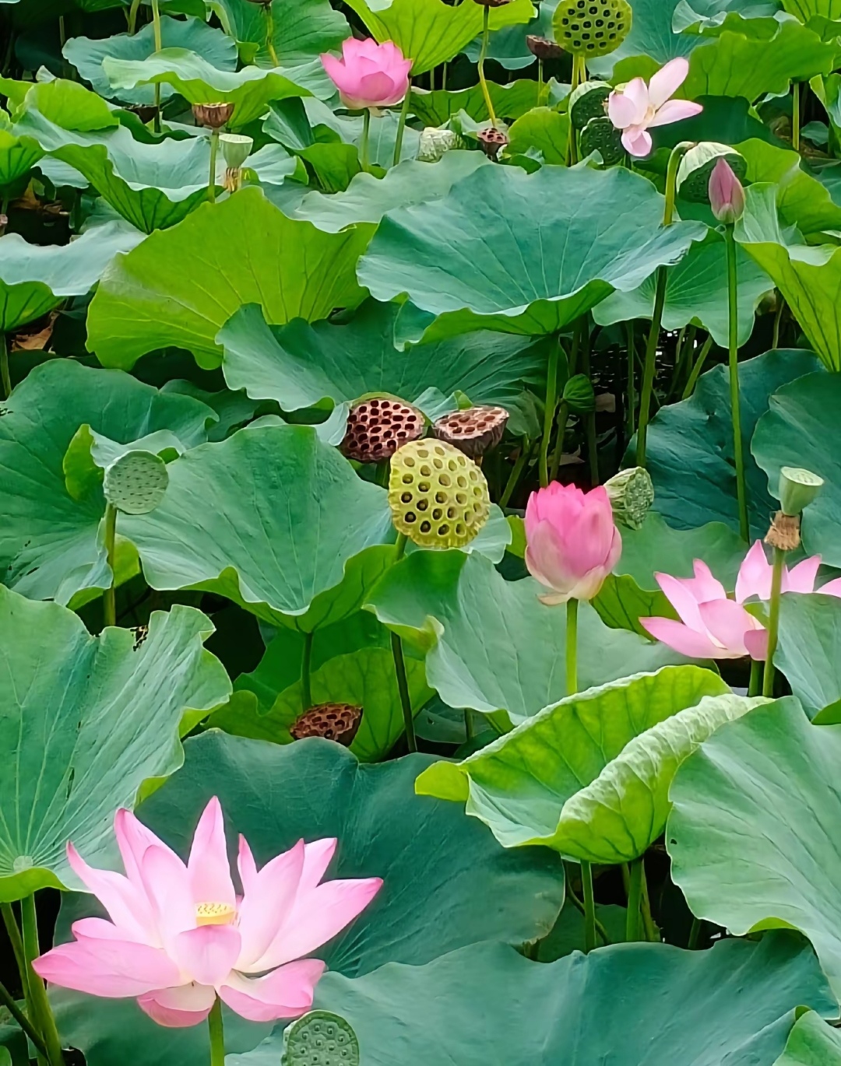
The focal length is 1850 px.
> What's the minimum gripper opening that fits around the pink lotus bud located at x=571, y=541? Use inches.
Approximately 3.8 in.
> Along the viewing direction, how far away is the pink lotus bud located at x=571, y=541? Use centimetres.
About 155.2 cm.
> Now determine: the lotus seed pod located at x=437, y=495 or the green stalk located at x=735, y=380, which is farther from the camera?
I think the green stalk.
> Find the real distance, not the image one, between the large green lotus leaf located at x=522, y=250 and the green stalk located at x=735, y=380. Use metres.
Estimated: 0.359 m.
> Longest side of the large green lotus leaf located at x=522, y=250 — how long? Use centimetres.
Maybe 42.7 cm.
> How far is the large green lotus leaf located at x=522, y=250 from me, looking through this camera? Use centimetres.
227.0 cm or so.
